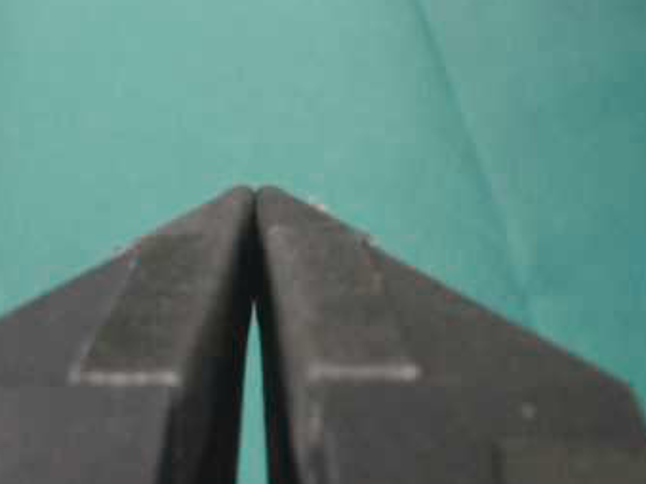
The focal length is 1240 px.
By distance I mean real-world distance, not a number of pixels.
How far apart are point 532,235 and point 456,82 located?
9.0cm

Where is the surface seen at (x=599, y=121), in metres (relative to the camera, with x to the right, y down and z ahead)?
(0.110, -0.048, 0.500)

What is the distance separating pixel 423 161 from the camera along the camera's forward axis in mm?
474

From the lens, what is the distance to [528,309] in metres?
0.42

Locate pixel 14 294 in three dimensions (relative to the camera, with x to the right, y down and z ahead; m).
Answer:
(-0.103, 0.018, 0.409)

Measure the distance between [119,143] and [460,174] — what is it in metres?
0.13

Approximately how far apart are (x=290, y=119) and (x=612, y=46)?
147mm

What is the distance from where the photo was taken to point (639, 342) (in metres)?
0.41

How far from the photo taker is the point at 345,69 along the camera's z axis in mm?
513

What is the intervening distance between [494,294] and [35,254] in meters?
0.16

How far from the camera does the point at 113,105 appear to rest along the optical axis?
0.49m

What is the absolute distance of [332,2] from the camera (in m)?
0.54

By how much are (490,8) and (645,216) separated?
0.14 m

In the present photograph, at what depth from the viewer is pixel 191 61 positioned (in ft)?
1.68

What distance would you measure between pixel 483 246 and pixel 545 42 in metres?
0.13

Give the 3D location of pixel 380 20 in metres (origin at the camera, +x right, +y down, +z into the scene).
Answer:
(0.025, -0.096, 0.537)

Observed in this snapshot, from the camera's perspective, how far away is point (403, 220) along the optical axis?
0.45 m

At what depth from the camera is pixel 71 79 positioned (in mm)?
500
